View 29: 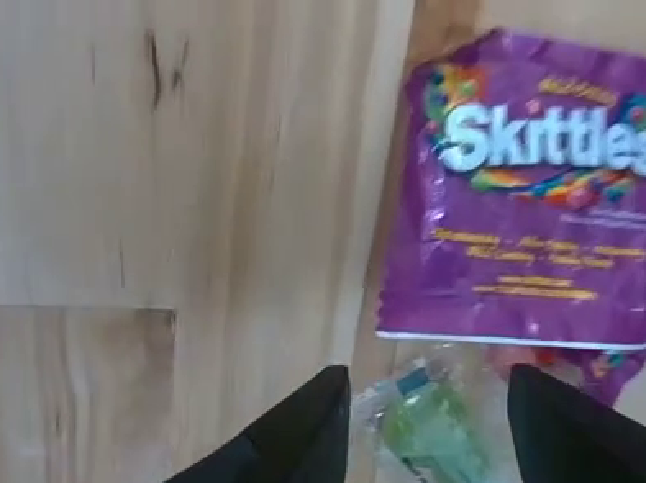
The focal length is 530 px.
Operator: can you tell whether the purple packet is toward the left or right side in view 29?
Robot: right
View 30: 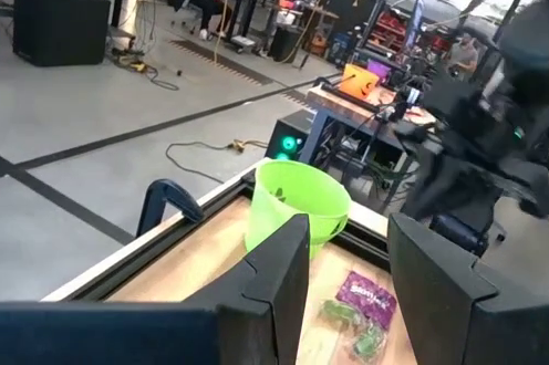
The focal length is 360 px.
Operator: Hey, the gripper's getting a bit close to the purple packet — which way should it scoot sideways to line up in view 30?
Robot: right
